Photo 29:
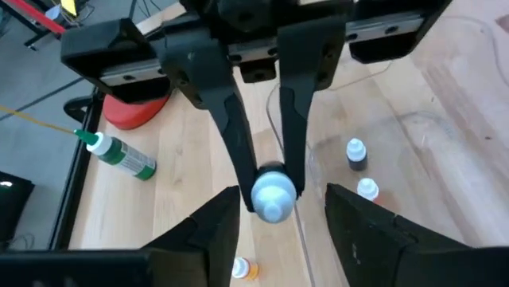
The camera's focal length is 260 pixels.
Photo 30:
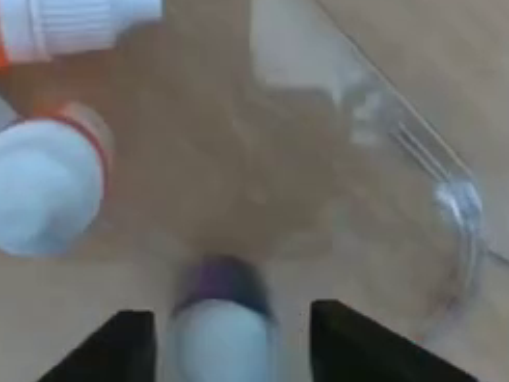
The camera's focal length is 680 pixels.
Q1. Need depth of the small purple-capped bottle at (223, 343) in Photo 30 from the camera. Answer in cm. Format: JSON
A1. {"estimate_cm": 11.5}

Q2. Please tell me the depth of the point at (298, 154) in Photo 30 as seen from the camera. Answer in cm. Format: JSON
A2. {"estimate_cm": 13.0}

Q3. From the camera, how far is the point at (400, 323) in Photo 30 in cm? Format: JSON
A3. {"estimate_cm": 14.0}

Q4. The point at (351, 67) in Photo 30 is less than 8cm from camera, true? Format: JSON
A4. {"estimate": false}

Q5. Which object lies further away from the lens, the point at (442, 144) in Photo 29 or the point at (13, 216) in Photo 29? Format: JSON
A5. {"estimate": "point at (13, 216) in Photo 29"}

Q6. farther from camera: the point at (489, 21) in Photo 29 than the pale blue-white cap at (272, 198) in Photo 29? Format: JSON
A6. {"estimate": true}

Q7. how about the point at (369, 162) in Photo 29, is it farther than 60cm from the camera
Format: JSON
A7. {"estimate": false}

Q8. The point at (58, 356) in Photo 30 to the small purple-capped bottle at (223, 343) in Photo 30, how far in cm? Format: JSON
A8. {"estimate_cm": 4.2}

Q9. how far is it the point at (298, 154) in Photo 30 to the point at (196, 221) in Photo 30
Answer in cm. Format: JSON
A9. {"estimate_cm": 2.3}

